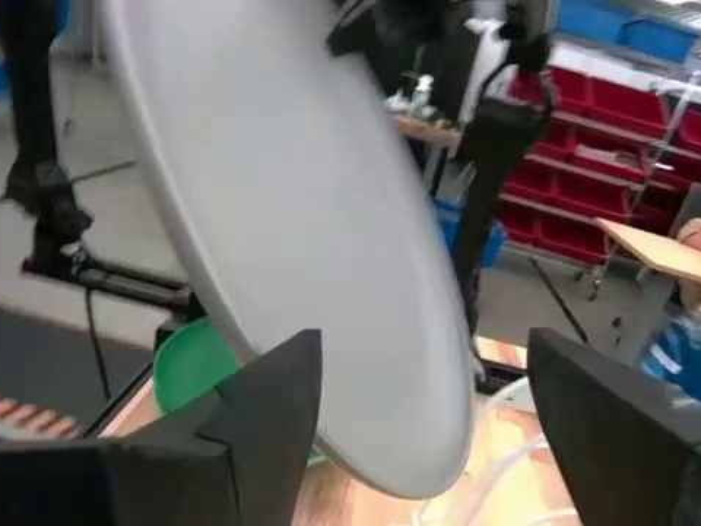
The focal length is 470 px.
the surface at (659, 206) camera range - 3.40 meters
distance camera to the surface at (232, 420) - 0.07 meters
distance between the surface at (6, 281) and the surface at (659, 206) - 4.06 meters
